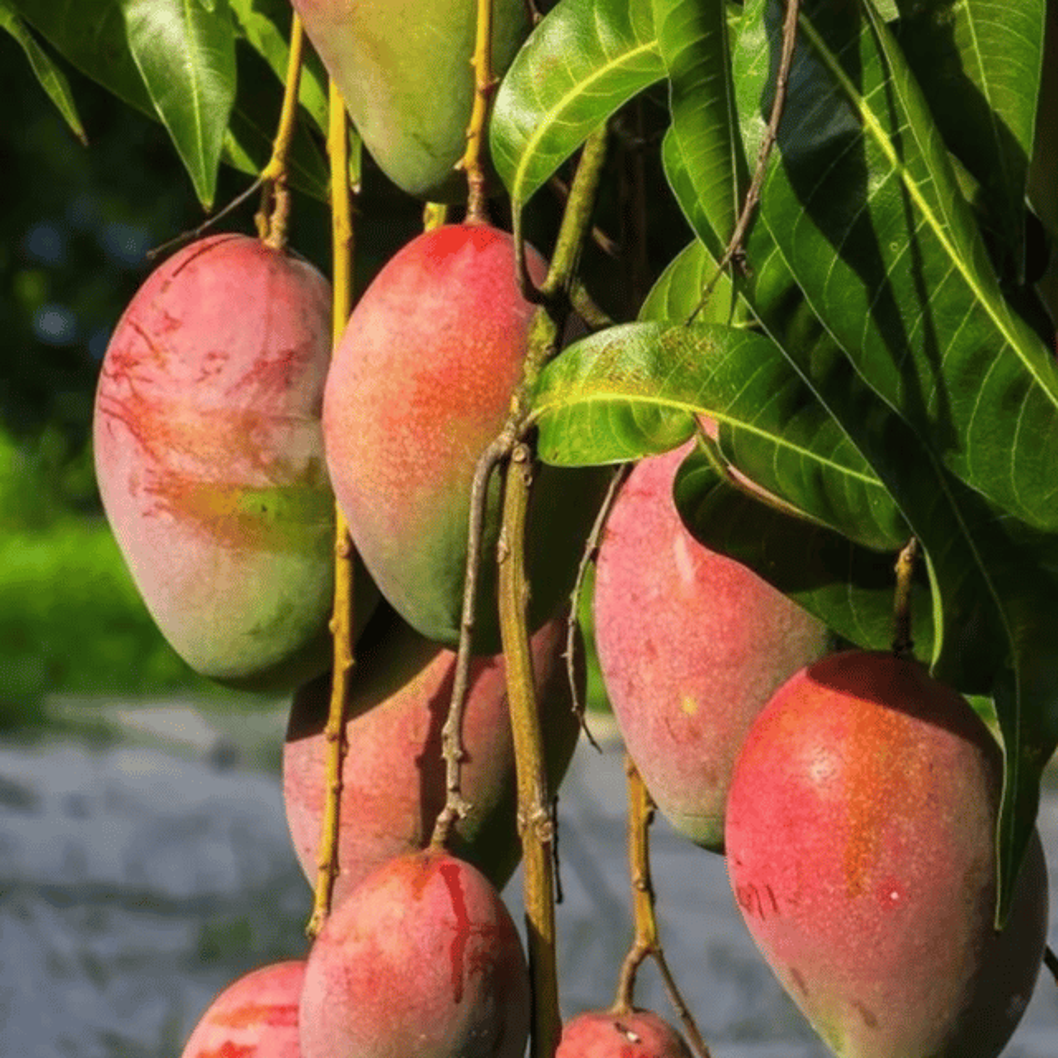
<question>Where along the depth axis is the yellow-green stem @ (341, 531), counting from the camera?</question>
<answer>About 38.4 inches</answer>
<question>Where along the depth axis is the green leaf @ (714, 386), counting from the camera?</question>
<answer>About 32.2 inches</answer>
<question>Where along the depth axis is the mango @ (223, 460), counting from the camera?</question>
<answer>About 39.3 inches</answer>
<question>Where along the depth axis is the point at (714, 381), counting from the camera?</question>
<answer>About 32.2 inches</answer>
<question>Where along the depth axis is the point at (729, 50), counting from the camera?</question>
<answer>About 31.0 inches</answer>
